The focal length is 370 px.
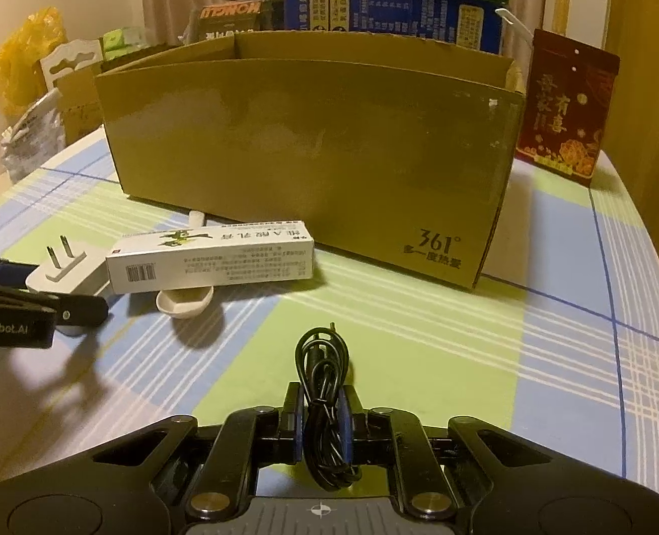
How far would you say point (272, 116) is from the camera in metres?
0.219

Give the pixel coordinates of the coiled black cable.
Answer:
(324, 403)

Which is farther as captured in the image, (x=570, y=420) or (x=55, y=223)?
(x=55, y=223)

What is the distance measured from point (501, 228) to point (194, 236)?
0.794 ft

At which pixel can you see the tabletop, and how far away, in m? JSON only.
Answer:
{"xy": [422, 338], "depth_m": 0.208}

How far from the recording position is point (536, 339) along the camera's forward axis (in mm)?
206

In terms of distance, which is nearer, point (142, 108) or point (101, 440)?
point (101, 440)

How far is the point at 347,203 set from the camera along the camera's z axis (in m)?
0.237

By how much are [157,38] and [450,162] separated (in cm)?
199.9

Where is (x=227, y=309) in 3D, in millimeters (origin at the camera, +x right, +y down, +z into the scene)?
(-62, 25, 223)

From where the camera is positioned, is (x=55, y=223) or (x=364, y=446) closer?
(x=364, y=446)

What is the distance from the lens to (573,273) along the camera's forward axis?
255mm

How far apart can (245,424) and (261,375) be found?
106 millimetres

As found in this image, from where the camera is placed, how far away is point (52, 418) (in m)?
0.154

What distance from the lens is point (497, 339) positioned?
206mm

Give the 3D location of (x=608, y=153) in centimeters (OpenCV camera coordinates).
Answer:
(49.4, -21.4, 51.3)

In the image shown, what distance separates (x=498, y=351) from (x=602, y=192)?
332 millimetres

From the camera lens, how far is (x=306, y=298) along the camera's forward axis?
232mm

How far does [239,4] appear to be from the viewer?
44.7 cm
